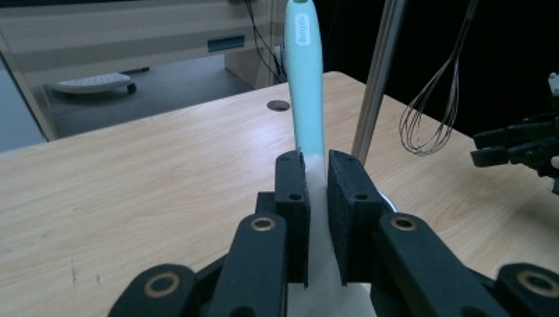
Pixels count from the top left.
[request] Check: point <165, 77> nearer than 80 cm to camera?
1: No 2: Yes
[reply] 1
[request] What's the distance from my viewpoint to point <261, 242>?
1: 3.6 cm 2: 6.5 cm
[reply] 2
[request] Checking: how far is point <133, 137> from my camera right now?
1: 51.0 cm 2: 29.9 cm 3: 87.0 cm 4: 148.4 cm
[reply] 1
